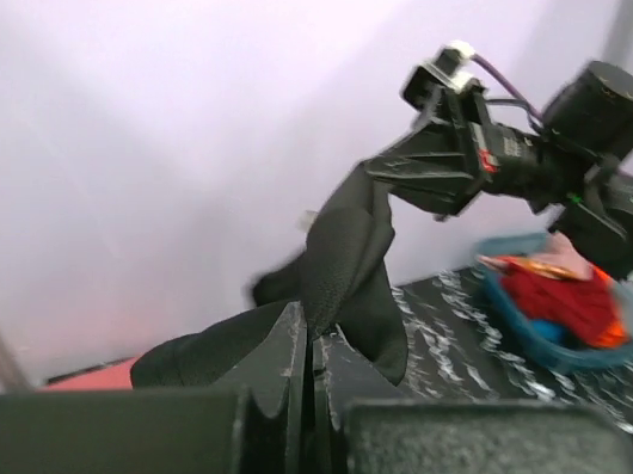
Of the surface at column 197, row 63 and the surface at column 91, row 263, the more distant from the viewpoint is the surface at column 91, row 263.
Of the surface at column 493, row 332 and the surface at column 444, row 157, the more distant from the viewpoint is the surface at column 493, row 332.
Of the surface at column 192, row 221 and the surface at column 481, row 309, the more distant from the viewpoint is the surface at column 481, row 309.
Measured point to point, the surface at column 91, row 263 and the surface at column 192, row 221 are 18 centimetres apart.
The camera sees the surface at column 499, row 20 at a depth of 80 centimetres.
